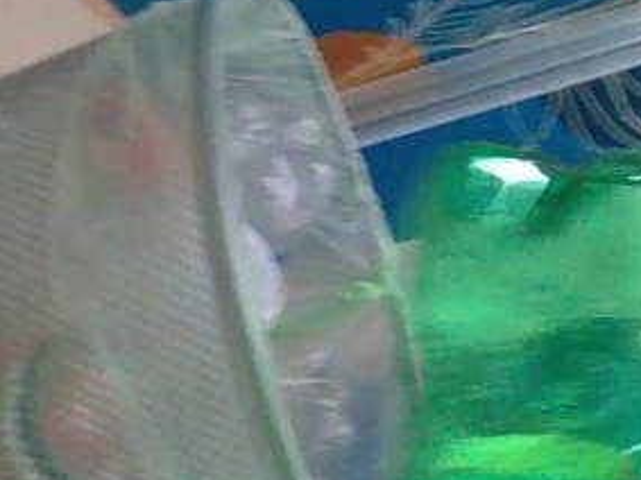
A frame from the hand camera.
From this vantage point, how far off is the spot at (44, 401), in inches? 9.1
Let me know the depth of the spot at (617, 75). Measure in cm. 77.3
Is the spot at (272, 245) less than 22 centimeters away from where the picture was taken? no
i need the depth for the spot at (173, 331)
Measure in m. 0.209
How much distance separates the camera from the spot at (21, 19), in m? 0.606
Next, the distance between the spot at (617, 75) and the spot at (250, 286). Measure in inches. 25.3
